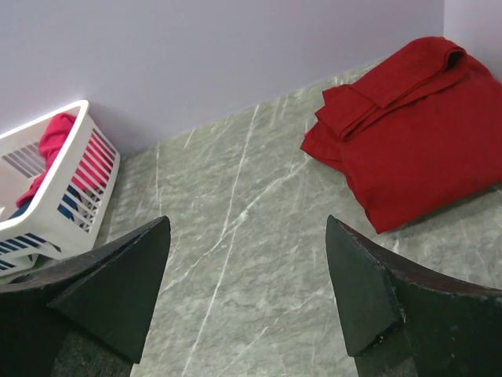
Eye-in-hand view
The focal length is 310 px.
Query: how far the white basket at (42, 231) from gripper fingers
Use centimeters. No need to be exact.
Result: about 45 centimeters
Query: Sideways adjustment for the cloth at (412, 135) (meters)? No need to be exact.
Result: right by 0.19 meters
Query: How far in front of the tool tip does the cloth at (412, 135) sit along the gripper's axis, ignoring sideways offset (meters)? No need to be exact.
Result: about 0.20 meters
